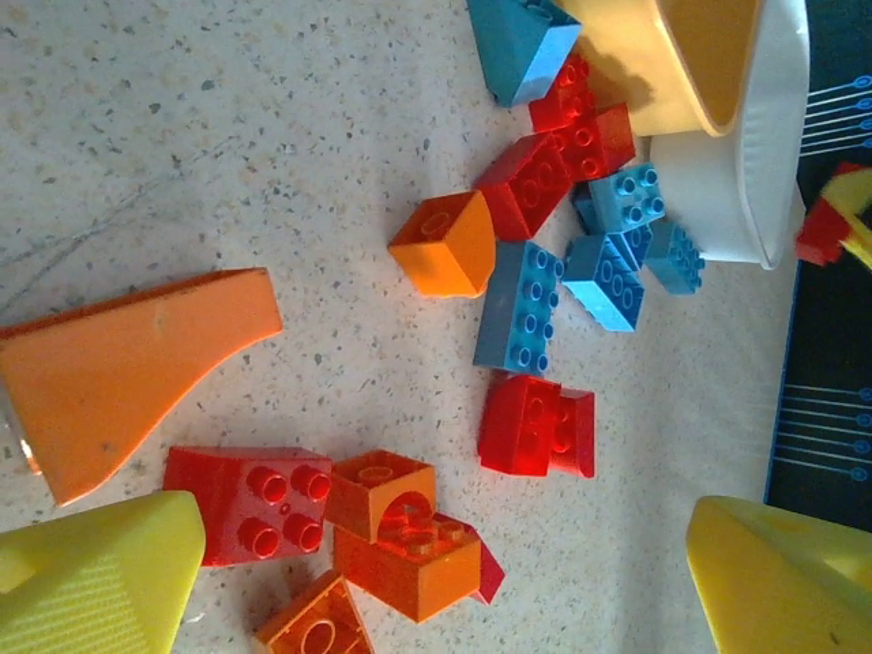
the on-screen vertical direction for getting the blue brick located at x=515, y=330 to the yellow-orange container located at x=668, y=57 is up
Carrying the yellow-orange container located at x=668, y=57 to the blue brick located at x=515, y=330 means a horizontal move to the left in the frame.
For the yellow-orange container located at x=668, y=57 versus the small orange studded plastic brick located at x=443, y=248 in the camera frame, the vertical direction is up.
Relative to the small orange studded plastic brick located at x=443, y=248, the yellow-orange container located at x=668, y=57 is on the right in the image.
